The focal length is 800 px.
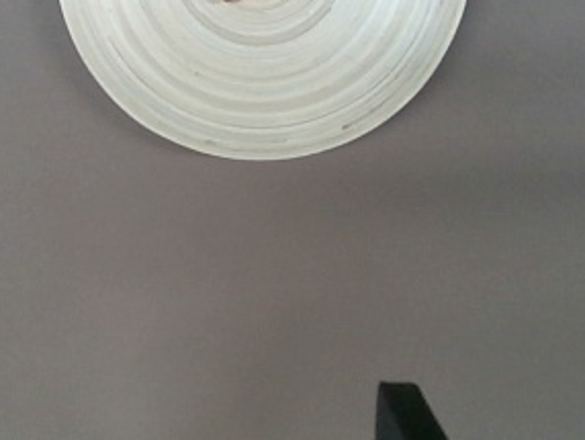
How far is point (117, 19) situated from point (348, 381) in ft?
1.194

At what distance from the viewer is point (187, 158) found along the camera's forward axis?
0.643 metres

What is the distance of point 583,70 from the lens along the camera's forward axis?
25.36 inches

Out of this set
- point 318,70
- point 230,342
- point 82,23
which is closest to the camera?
point 82,23

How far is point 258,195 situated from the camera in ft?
2.155

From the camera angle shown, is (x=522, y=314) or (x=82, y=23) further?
(x=522, y=314)

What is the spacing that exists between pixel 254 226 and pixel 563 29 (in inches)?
11.35

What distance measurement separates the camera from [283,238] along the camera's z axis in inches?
26.33

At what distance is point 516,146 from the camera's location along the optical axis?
0.659 m

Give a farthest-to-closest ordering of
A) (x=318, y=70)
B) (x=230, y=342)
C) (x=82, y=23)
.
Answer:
1. (x=230, y=342)
2. (x=318, y=70)
3. (x=82, y=23)

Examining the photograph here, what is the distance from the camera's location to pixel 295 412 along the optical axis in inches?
28.23

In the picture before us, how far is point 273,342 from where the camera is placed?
69.5cm

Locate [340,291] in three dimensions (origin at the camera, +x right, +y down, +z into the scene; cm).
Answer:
(3.8, 5.8, 68.6)

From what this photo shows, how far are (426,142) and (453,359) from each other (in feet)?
0.626

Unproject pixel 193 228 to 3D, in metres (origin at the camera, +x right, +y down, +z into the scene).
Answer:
(-0.083, 0.006, 0.660)

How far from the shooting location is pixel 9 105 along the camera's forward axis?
0.616 meters

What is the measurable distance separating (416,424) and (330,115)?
0.481 meters

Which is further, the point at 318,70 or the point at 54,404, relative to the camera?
the point at 54,404

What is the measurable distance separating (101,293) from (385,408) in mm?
550

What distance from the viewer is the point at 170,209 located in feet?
2.146

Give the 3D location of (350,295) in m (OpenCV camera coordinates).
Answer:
(0.047, 0.062, 0.688)

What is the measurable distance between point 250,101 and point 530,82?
223 mm

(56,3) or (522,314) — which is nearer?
(56,3)
